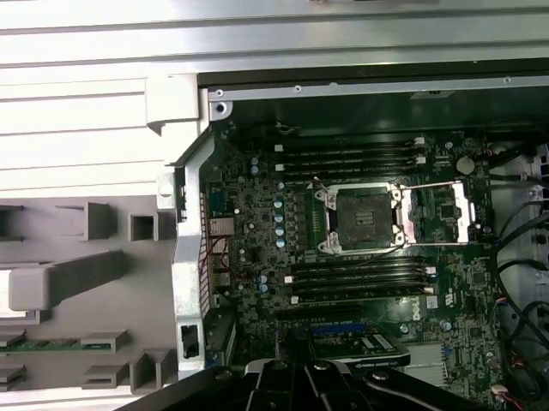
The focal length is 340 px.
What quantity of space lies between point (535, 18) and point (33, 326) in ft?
2.20

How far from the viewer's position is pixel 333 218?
0.36m

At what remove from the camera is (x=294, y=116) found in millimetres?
285

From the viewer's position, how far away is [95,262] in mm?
318

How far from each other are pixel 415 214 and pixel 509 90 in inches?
6.53

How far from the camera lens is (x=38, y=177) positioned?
1.242 ft

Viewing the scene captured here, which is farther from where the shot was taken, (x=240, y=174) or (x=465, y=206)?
(x=240, y=174)

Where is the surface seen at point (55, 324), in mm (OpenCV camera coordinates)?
(-239, 126, 368)

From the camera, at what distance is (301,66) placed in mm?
389

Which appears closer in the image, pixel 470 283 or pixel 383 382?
pixel 383 382

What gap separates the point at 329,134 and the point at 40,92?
0.33m

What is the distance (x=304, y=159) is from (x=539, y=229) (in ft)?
0.91

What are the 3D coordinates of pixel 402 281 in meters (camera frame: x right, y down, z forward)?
(0.137, 0.076, 0.360)

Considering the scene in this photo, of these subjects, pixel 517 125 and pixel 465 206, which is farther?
pixel 517 125

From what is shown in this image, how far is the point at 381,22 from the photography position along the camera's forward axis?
1.286 ft

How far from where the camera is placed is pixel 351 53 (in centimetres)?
39.0

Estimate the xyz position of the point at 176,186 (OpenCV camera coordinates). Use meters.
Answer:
(-0.065, -0.016, 0.228)

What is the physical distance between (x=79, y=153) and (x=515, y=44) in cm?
51.9

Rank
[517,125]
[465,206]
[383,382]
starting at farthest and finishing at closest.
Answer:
[517,125]
[465,206]
[383,382]

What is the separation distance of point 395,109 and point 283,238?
16.9cm

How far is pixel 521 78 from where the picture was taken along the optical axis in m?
0.22

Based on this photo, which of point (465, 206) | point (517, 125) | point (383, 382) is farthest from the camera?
point (517, 125)

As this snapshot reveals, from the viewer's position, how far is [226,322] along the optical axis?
0.32 metres
